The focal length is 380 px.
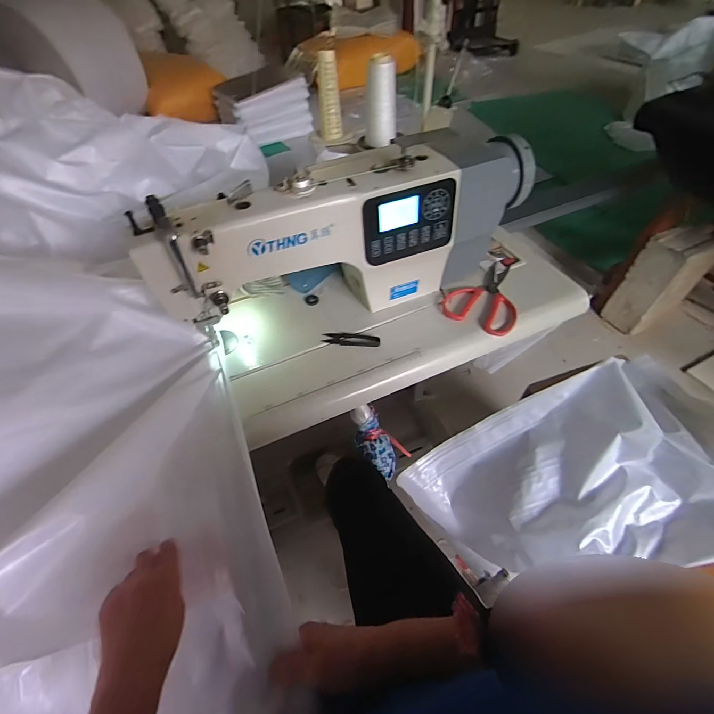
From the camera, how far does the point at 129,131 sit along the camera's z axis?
3.227 ft

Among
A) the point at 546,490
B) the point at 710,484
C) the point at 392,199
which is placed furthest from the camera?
the point at 546,490

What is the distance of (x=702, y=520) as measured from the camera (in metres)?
0.618

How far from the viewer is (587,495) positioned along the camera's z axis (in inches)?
27.63

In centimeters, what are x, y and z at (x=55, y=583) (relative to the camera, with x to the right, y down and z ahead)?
(-30.8, 23.0, 37.0)

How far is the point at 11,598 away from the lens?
33.9 centimetres

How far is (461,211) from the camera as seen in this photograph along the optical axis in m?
0.685

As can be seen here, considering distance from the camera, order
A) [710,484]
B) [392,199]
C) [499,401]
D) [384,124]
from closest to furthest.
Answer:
[392,199]
[710,484]
[384,124]
[499,401]

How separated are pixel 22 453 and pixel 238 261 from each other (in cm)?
37.4

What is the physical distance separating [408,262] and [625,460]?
503 mm

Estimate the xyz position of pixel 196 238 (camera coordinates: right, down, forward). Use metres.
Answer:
(-0.198, -0.147, 0.452)

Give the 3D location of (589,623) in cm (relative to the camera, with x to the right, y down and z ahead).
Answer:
(42.7, 49.1, 72.2)

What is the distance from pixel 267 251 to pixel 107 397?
0.323m

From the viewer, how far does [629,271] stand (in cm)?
152.1

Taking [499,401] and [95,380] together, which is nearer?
[95,380]

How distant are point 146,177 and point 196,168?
0.138 metres

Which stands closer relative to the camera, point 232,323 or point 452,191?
point 452,191

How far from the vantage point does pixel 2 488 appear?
0.441 meters

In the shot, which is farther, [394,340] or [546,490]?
[546,490]

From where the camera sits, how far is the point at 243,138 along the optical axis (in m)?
1.195

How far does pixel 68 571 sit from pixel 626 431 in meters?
0.812

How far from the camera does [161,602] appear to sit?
0.388 meters

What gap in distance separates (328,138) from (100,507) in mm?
900
